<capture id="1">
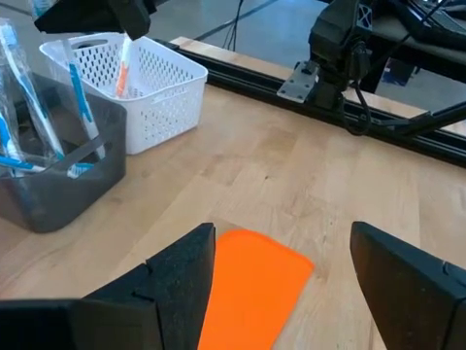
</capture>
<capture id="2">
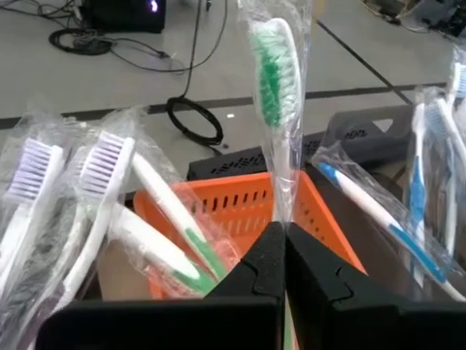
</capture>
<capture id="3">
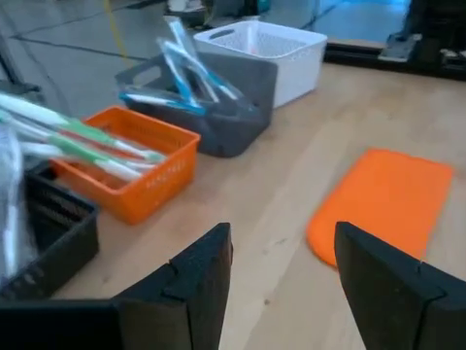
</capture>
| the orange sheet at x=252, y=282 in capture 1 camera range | 293 mm. |
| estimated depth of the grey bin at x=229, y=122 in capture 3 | 368 mm. |
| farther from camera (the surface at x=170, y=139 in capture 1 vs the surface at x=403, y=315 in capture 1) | The surface at x=170, y=139 in capture 1. |
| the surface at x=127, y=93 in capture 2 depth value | 1651 mm. |
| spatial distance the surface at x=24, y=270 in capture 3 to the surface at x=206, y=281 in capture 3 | 213 mm. |
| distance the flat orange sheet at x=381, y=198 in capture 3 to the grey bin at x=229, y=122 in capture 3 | 186 mm. |
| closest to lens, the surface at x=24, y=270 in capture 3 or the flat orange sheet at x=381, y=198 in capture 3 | The surface at x=24, y=270 in capture 3. |
